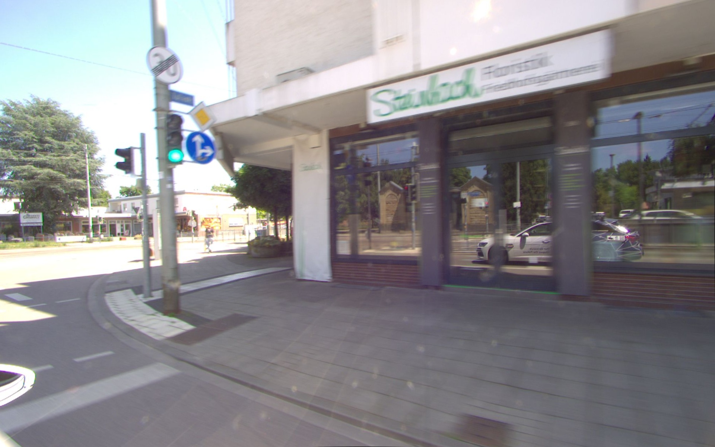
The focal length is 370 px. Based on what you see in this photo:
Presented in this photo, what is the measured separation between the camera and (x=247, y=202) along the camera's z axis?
51.2 feet

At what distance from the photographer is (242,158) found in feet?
36.9

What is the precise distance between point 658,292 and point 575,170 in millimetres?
1997

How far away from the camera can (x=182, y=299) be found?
7.39 metres

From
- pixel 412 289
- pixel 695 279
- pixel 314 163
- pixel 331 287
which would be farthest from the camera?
pixel 314 163

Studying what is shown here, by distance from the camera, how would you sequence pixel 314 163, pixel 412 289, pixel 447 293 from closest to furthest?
pixel 447 293, pixel 412 289, pixel 314 163

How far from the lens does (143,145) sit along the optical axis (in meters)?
7.99

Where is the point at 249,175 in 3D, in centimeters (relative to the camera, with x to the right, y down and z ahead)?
(-444, -216, 1499)

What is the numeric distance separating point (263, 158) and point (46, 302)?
580cm

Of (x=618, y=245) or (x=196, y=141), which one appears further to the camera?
(x=196, y=141)

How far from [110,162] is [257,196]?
51676mm

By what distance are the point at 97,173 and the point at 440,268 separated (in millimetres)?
58486

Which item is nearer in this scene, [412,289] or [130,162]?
[412,289]

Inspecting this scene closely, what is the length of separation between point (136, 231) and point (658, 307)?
73.6 m

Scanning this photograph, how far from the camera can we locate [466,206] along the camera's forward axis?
14091 mm

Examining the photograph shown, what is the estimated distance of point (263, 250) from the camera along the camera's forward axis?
589 inches

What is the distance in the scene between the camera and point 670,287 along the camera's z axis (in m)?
5.09

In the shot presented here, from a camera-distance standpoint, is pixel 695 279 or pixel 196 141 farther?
pixel 196 141

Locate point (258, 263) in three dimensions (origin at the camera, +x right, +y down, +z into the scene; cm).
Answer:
(-351, 114, 1290)

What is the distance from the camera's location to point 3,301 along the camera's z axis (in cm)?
792

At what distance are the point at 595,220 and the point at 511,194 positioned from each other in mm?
6298

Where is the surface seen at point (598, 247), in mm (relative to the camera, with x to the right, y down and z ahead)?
(3673, 256, 5578)

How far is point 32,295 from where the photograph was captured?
28.1 ft
